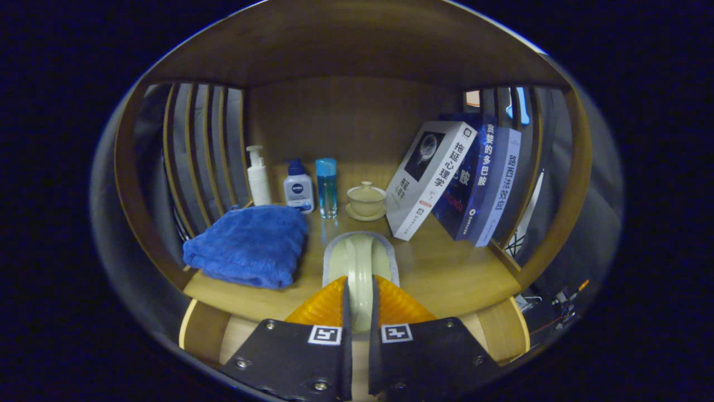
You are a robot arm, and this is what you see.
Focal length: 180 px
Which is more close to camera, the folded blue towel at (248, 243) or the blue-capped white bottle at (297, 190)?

folded blue towel

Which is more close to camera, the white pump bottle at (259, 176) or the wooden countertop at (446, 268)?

wooden countertop

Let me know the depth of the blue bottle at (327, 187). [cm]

36.4

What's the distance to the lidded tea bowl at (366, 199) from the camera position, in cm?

35.3

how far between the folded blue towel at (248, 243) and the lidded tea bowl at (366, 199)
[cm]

23.0

